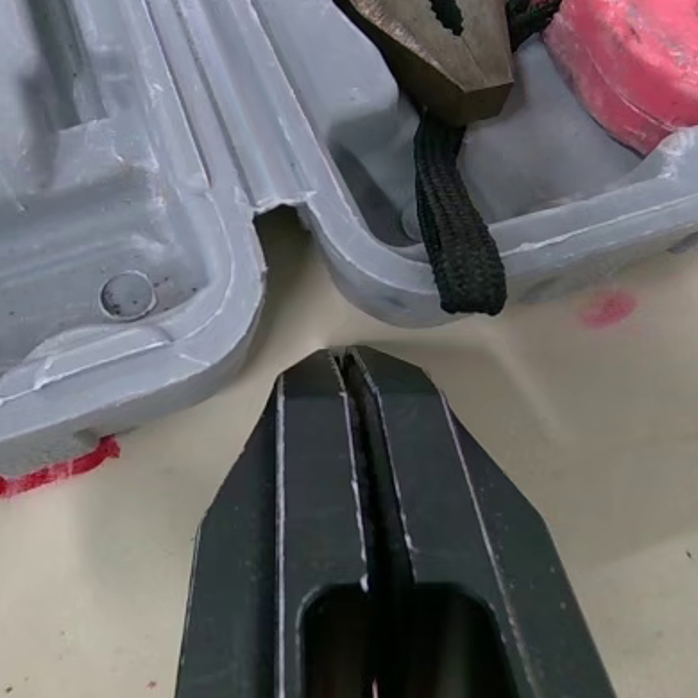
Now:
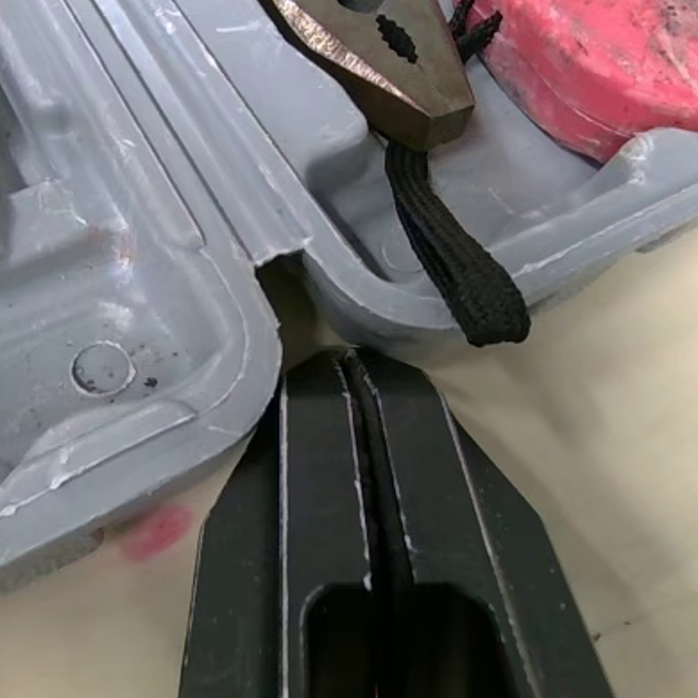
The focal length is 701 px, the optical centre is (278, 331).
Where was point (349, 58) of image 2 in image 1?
[394, 25]
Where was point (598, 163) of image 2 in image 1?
[641, 156]
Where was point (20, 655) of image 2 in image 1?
[28, 535]
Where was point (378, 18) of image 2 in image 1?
out of view
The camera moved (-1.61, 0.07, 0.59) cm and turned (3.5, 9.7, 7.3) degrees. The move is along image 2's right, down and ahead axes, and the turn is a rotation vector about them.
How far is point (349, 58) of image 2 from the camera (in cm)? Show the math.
Match in image 1: (394, 25)
Lens distortion: small
With the camera's turn undone = (394, 25) rotated by (-3.5, -9.7, -7.3) degrees = (238, 73)
Disparity in x = 238 - 349 = -111 px
Pixels from centre = 238 - 278 = -40 px
Depth = (focal length × move right - pixels from centre × move ahead) / disparity = (701 × (-1.61) - (-40) × 0.59) / (-111) = (-1128.61 - (-23.6)) / (-111) = -1105.01 / (-111) = 10.0 cm
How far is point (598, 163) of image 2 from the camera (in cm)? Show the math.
Match in image 1: (641, 156)
Lens distortion: small
With the camera's turn undone = (641, 156) rotated by (-3.5, -9.7, -7.3) degrees = (478, 177)
Disparity in x = 478 - 598 = -120 px
Pixels from centre = 478 - 278 = 200 px
Depth = (focal length × move right - pixels from centre × move ahead) / disparity = (701 × (-1.61) - 200 × 0.59) / (-120) = (-1128.61 - 118) / (-120) = -1246.61 / (-120) = 10.4 cm
